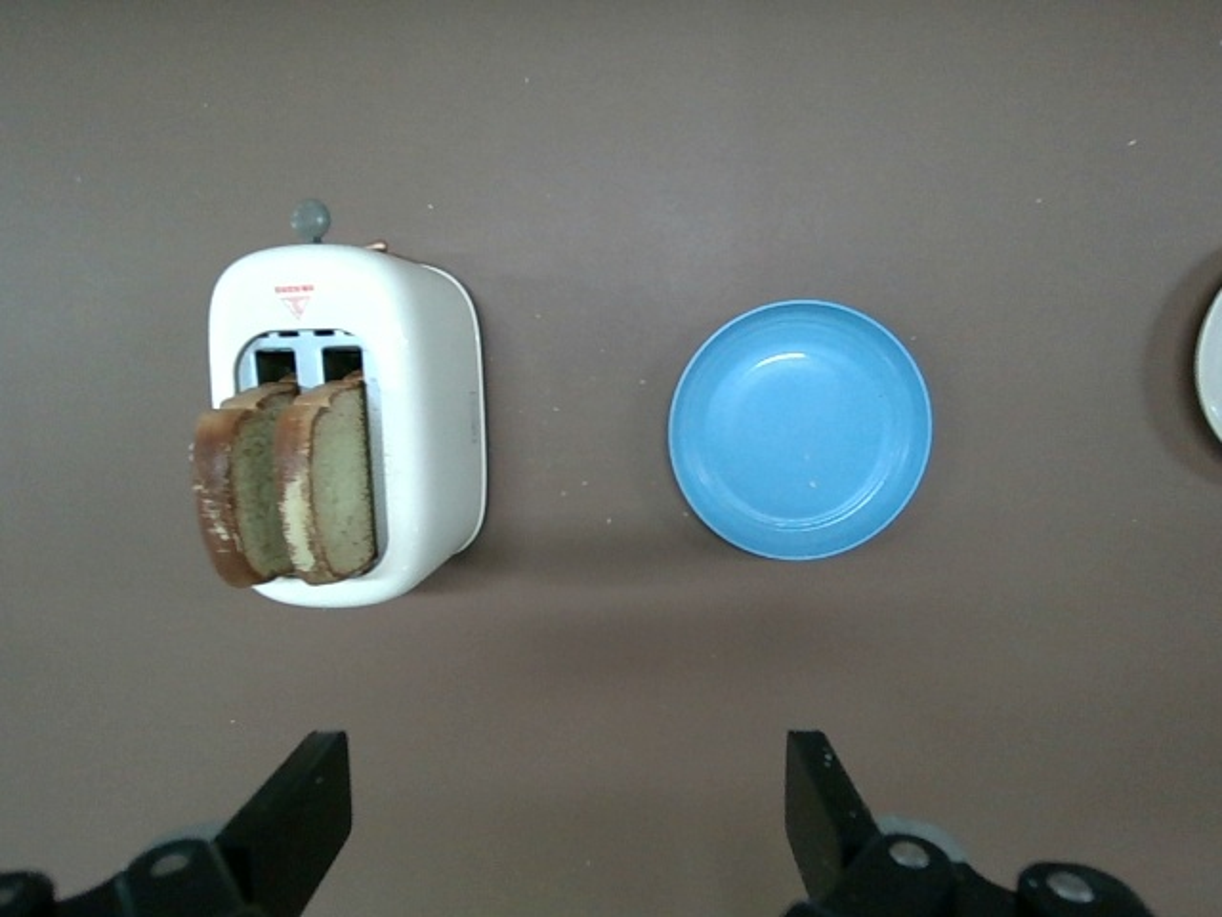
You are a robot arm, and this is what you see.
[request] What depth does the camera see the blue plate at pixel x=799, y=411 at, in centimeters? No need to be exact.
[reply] 57 centimeters
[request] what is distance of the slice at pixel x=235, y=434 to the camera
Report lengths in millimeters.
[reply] 380 millimeters
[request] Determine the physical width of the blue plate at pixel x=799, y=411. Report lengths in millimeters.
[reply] 198 millimeters
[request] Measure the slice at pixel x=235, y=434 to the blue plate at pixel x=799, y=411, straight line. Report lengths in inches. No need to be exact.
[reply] 15 inches
